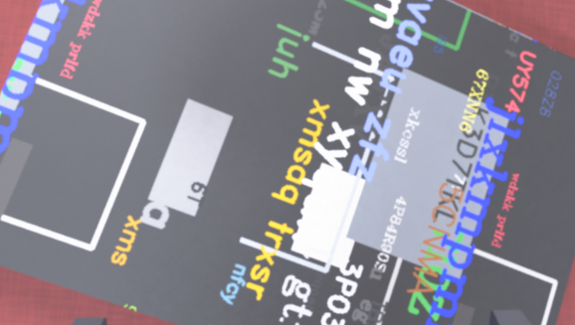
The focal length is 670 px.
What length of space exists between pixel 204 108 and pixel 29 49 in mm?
63

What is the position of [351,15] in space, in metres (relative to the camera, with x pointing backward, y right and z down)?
(-0.262, 0.025, -0.057)

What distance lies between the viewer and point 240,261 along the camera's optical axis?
0.801 feet

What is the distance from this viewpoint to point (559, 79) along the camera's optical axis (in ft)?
0.92

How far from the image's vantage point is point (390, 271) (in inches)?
10.07

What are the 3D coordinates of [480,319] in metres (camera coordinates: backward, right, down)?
(-0.262, 0.076, 0.062)

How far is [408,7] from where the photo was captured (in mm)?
267

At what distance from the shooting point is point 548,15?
307mm

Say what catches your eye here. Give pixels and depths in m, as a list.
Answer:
- book (287, 155): 0.252 m

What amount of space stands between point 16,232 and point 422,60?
0.16 meters

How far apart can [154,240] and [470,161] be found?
12.6cm

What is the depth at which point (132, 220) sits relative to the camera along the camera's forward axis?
238mm

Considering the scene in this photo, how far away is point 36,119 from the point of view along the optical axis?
23.4 cm

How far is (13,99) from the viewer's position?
0.766ft

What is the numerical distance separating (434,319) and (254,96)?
11.0 cm
